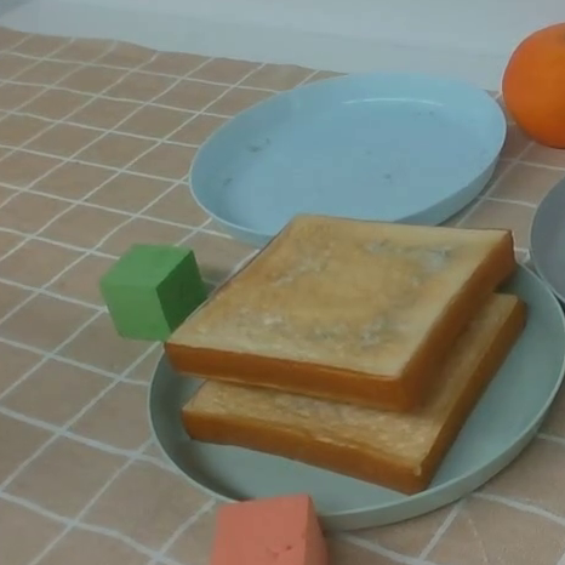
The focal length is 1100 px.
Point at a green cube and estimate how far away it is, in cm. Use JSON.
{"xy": [153, 283], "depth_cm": 52.8}
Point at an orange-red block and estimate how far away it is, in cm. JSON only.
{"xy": [270, 549], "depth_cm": 38.1}
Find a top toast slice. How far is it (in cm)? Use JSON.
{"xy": [330, 325], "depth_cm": 45.5}
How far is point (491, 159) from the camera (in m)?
0.601
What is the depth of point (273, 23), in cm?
83.1
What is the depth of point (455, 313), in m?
0.453
